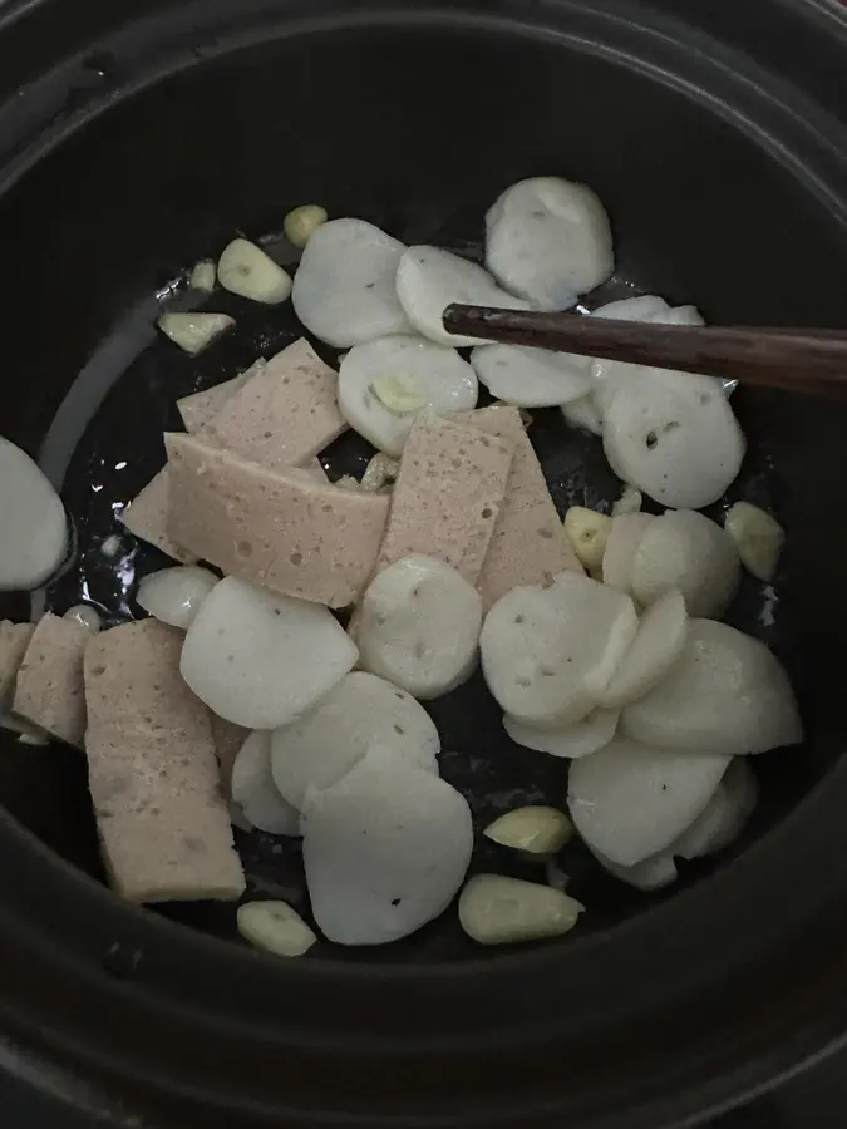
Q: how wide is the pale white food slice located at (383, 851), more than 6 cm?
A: no
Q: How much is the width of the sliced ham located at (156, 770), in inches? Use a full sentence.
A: The width of the sliced ham located at (156, 770) is 1 in.
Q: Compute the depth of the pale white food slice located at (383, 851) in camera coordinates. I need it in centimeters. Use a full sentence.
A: The distance from the camera to the pale white food slice located at (383, 851) is 31 cm.
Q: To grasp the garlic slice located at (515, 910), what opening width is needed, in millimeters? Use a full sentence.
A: In reality, the garlic slice located at (515, 910) is 13 mm wide.
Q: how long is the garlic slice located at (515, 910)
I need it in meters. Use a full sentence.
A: Physically, the garlic slice located at (515, 910) is about 0.02 m in length.
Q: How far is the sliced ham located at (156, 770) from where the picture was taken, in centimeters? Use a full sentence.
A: From where the picture was taken, the sliced ham located at (156, 770) is about 32 cm away.
